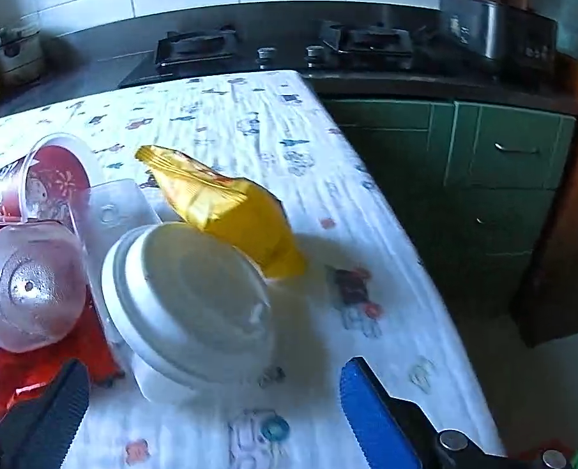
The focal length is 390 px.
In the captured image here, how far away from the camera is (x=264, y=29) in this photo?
3.629 feet

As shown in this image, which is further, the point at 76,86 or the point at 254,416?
the point at 76,86

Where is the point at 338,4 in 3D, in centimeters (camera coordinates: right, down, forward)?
(18.6, -71.6, 108.3)

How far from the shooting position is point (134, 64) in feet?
3.010

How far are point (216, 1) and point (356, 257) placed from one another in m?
1.104

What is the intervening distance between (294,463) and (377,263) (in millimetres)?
144

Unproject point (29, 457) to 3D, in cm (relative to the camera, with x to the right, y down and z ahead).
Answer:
(-5.1, 4.6, 5.8)

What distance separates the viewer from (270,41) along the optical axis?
1.050m

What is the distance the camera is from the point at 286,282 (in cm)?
24.3

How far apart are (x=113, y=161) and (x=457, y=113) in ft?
2.295

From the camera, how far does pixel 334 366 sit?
0.634 ft

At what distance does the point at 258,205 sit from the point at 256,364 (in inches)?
3.05

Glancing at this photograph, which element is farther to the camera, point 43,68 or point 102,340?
point 43,68

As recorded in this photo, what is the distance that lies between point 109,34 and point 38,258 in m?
1.179

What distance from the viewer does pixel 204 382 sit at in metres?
0.149

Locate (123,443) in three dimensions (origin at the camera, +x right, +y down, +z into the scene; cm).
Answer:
(-7.3, 9.7, 15.2)

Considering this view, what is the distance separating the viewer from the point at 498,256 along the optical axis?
1.028 metres

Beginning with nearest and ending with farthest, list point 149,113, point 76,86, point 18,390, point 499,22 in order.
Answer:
point 18,390 → point 149,113 → point 499,22 → point 76,86

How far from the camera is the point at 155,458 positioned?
0.148 m

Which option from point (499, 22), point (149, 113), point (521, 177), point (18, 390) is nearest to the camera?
point (18, 390)

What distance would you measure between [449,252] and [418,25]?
2.423ft

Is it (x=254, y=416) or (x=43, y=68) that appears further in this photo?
(x=43, y=68)

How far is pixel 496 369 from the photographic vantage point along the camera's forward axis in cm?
104.1
